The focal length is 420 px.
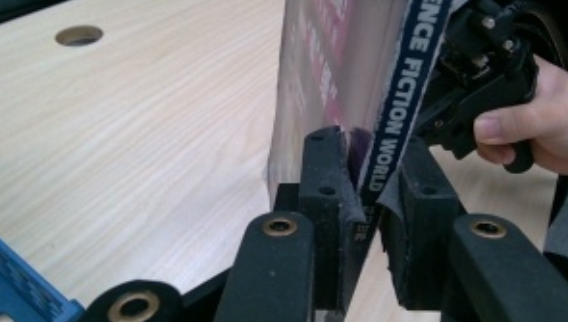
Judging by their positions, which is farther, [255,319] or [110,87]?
[110,87]

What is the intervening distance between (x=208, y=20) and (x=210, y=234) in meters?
0.33

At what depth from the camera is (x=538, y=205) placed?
13.18 inches

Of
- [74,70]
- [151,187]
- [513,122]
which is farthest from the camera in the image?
[74,70]

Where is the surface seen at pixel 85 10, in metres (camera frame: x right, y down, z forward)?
(-0.247, -0.189, 0.541)

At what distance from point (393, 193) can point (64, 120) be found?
37.6 centimetres

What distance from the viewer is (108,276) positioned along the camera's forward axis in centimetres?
28.3

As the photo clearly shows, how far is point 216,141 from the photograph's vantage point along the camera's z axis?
0.38 metres

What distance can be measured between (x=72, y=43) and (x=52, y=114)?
0.14m

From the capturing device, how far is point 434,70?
279 mm

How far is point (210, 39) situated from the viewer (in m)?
0.50

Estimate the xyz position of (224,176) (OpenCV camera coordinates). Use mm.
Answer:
(-48, 12, 349)

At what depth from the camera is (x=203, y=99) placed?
1.374ft

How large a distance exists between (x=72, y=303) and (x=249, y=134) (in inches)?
9.17

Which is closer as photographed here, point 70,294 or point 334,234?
point 334,234

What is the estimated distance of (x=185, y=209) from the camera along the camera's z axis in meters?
0.32

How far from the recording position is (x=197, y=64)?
18.20 inches
